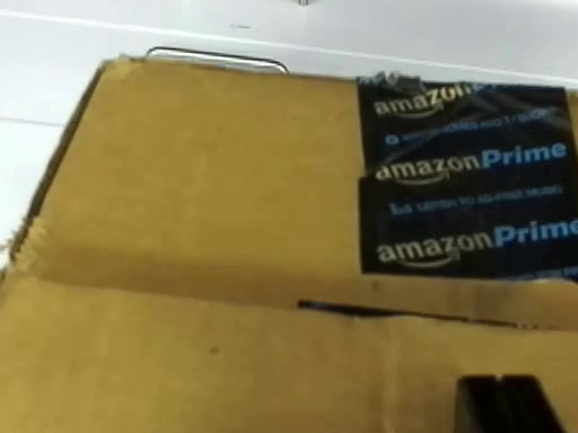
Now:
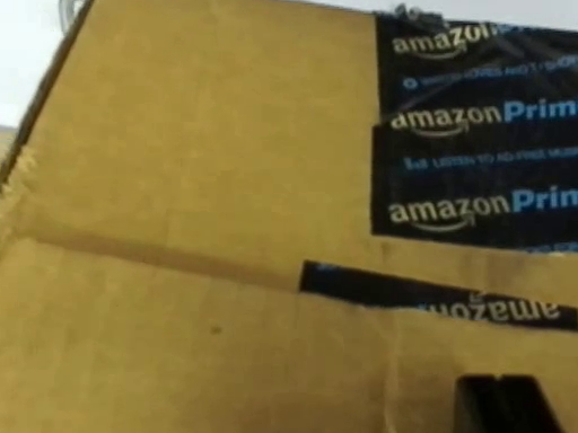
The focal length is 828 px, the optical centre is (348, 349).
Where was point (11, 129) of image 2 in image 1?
hidden
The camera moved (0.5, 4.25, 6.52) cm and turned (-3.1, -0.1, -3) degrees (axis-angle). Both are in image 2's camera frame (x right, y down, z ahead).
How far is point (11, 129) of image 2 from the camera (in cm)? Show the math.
Match in image 1: hidden, so can't triangulate
Depth by eye ≈ 42.0 cm
